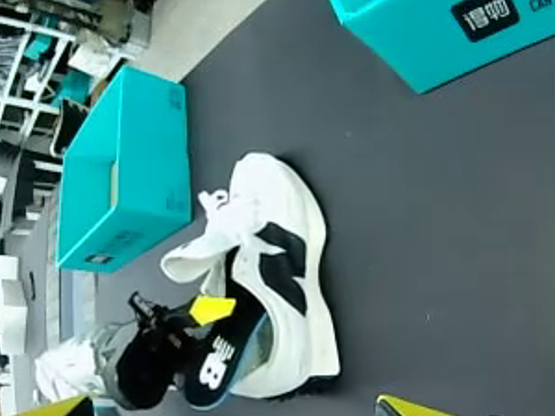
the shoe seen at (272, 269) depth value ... 39 cm.
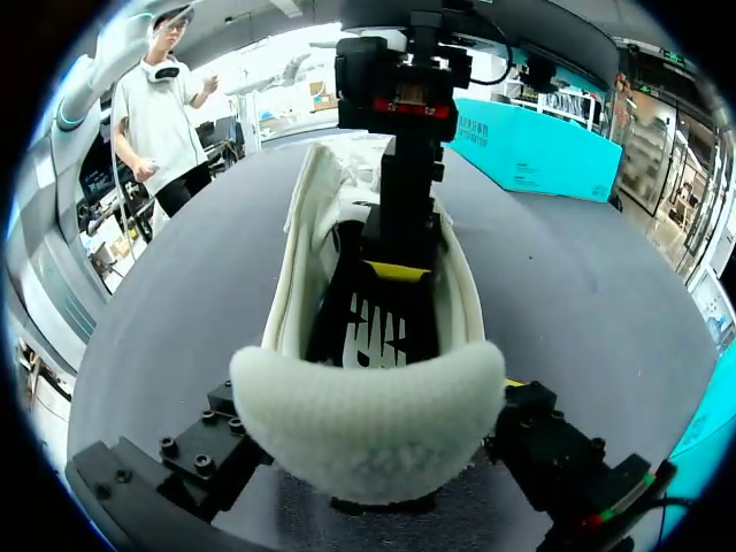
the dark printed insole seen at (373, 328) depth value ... 12 cm.
